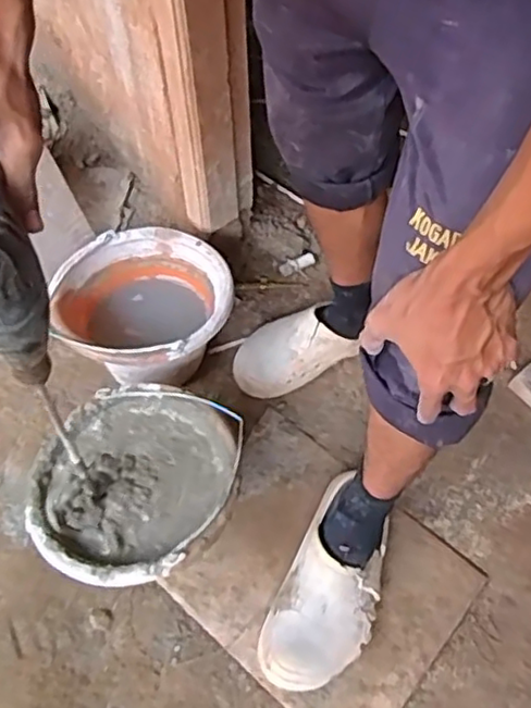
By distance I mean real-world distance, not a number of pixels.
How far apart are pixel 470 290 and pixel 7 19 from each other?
14.33 inches

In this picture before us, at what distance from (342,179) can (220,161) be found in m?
0.303

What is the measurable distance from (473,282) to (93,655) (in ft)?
2.336

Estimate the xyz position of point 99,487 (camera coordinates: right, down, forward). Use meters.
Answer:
(-0.204, 0.163, 0.884)

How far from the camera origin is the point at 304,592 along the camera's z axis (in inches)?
34.88

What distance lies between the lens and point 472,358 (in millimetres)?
522

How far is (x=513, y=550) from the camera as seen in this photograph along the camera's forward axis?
0.976m

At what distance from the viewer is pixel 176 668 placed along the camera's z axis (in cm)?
90.2

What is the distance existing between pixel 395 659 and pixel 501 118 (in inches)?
27.55

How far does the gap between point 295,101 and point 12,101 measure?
305 mm

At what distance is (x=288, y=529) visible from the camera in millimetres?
991

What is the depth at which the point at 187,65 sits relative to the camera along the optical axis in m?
0.857

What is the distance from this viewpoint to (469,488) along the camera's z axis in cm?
101.9

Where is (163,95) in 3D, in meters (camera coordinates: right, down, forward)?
(-0.140, -0.366, 0.950)

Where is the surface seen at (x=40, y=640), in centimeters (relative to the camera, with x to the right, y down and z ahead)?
(-27.7, 35.2, 90.0)

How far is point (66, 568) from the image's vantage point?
0.812 meters

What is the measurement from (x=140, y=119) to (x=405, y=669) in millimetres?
867

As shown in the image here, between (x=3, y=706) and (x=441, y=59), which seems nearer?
(x=441, y=59)

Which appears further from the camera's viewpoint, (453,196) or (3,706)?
(3,706)

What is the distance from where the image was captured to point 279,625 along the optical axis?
879mm
